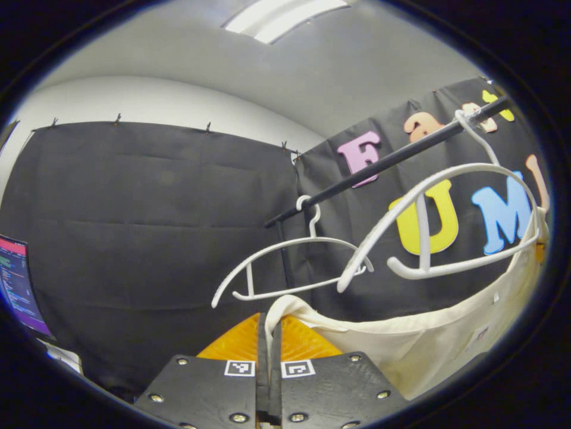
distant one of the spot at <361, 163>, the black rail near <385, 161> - The spot at <361, 163>.
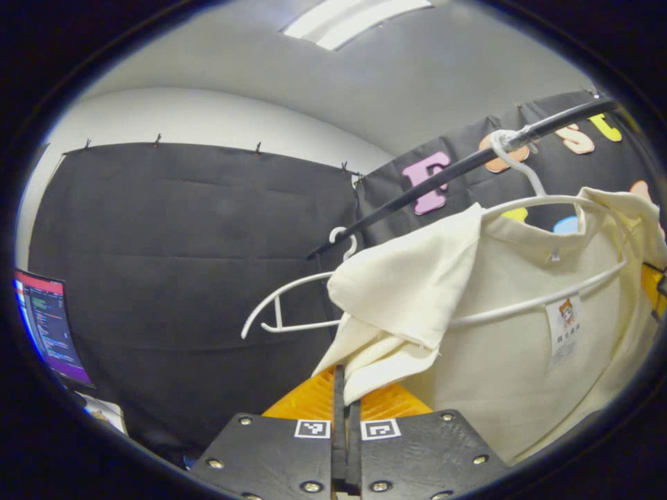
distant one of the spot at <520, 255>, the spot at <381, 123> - The spot at <381, 123>.
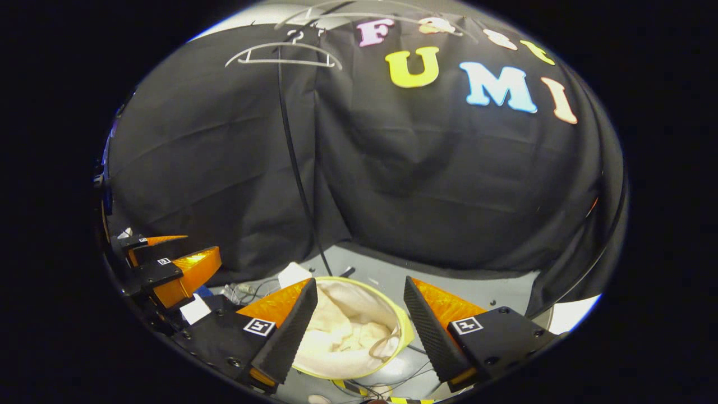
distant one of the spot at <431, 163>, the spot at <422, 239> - The spot at <422, 239>.
